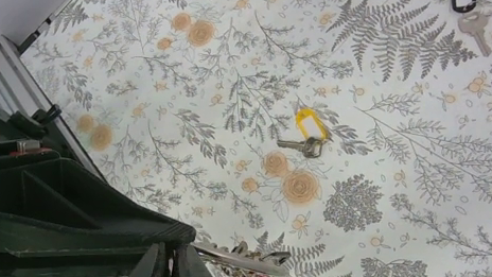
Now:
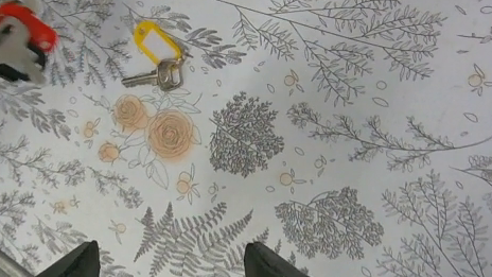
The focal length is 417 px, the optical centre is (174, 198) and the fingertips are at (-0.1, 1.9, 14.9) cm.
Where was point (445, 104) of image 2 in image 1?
out of view
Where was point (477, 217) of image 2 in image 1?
out of view
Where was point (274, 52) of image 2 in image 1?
[392, 155]
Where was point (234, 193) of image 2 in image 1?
[334, 240]
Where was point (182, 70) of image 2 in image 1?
[322, 148]
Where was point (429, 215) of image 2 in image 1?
out of view
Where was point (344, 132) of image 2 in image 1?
[428, 222]
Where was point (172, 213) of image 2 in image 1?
[282, 240]
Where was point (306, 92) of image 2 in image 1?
[408, 188]
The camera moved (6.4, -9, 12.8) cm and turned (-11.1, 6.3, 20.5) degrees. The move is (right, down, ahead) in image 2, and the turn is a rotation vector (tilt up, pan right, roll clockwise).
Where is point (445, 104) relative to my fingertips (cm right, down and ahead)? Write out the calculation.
Same point in image 1: out of view, so can't triangulate
Estimated depth: about 27.3 cm
Right of the camera: about 18.0 cm
Down from the camera: about -6.3 cm
From the fingertips = (right, down, depth) - fingertips = (18.0, -6.3, 27.3) - (-0.1, 1.9, 14.9) = (18.1, -8.2, 12.4) cm
Would closing now pinch that exact spot? no
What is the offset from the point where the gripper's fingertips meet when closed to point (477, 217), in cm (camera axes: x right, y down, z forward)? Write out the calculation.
Same point in image 1: out of view, so can't triangulate
Estimated depth: about 27.2 cm
Right of the camera: about 20.1 cm
Down from the camera: about 1.2 cm
From the fingertips = (right, down, depth) - fingertips = (20.1, 1.2, 27.2) - (-0.1, 1.9, 14.9) = (20.2, -0.7, 12.3) cm
Would closing now pinch that exact spot? no
